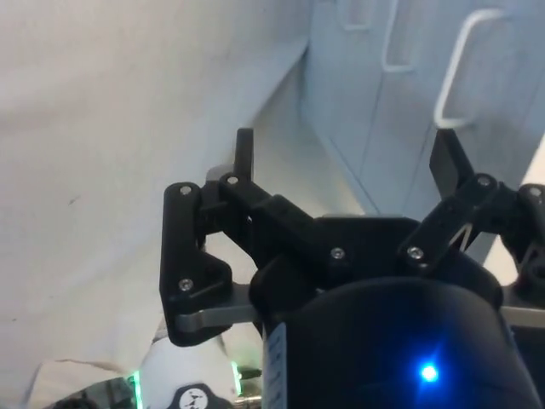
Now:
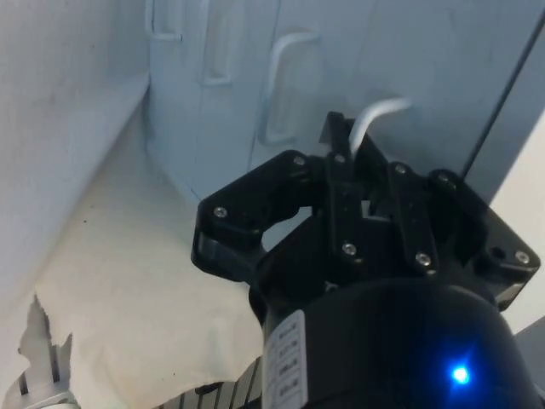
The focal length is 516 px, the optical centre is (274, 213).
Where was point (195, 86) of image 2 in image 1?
[339, 41]
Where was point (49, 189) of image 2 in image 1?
[217, 135]
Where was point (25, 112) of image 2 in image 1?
[205, 66]
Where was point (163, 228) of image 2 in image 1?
[308, 187]
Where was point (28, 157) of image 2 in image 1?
[204, 105]
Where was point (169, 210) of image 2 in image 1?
[315, 170]
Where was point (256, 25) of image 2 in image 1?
out of view
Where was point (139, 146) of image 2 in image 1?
[292, 105]
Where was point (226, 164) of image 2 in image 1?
[358, 108]
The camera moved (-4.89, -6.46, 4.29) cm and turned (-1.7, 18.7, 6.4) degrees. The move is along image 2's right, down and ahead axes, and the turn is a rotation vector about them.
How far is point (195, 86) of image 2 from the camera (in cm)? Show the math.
Same point in image 1: (339, 41)
Lens distortion: small
Without the rotation = (339, 41) rotated by (1.7, -18.7, -6.4) degrees = (148, 24)
Parallax in y = 24 - 86 = -62 px
Pixels from centre = 24 - 213 = -189 px
Depth = (focal length * move down - pixels from centre * move ahead) / parallax = (516 * (-6.46) - (-189) * 4.29) / (-62) = (-3333.36 - (-810.81)) / (-62) = -2522.55 / (-62) = 40.7 cm
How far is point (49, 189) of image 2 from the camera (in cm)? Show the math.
Same point in image 1: (217, 135)
Lens distortion: small
Without the rotation = (217, 135) rotated by (1.7, -18.7, -6.4) degrees = (22, 128)
Parallax in y = 128 - 189 = -61 px
Pixels from centre = 128 - 213 = -85 px
Depth = (focal length * move down - pixels from centre * move ahead) / parallax = (516 * (-6.46) - (-85) * 4.29) / (-61) = (-3333.36 - (-364.65)) / (-61) = -2968.71 / (-61) = 48.7 cm
